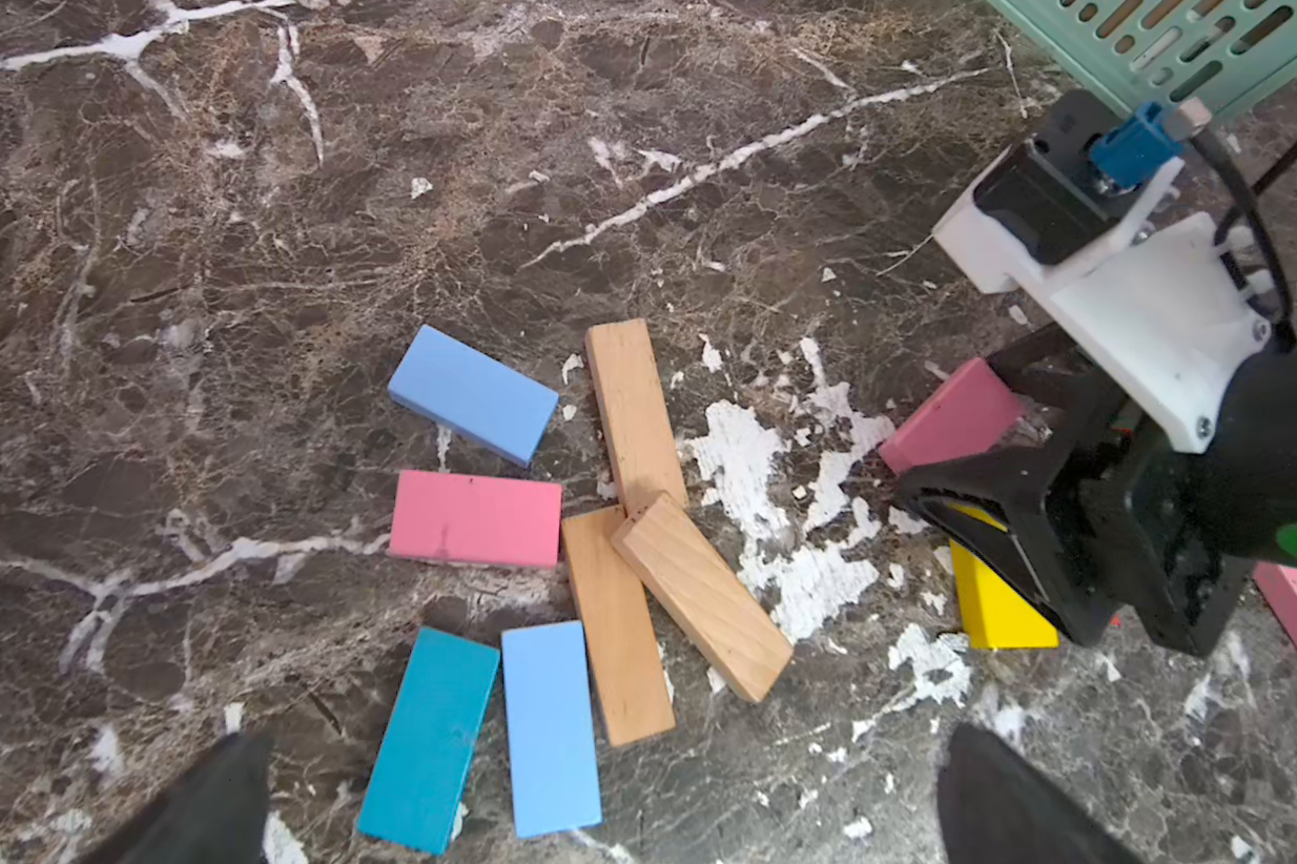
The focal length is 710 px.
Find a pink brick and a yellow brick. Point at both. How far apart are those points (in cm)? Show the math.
Pink brick: at (458, 519), depth ≈ 25.8 cm
Yellow brick: at (1005, 624), depth ≈ 27.4 cm
Gap in the image plane ≈ 21.4 cm
Depth gap = 27.4 - 25.8 = 1.6 cm
Straight-line distance = √(gap in the image plane² + depth gap²) = √(21.4² + 1.6²) = 21.5 cm
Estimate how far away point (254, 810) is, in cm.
8.6
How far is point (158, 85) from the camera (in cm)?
31.0
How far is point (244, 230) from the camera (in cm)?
29.5
